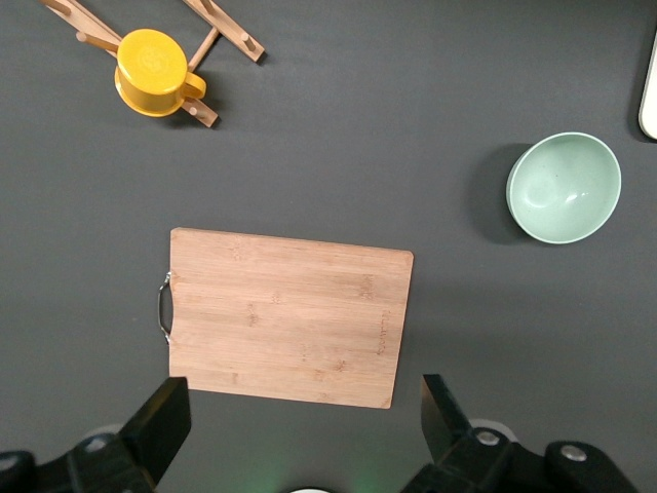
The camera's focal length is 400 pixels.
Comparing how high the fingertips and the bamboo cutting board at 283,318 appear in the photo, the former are lower.
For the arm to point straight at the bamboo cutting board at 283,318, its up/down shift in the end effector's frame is 6.8 cm down.
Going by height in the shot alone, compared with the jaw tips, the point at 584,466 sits lower.
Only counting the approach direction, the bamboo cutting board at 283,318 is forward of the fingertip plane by 39.1 cm.
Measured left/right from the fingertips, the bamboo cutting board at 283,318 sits 5.7 cm left.
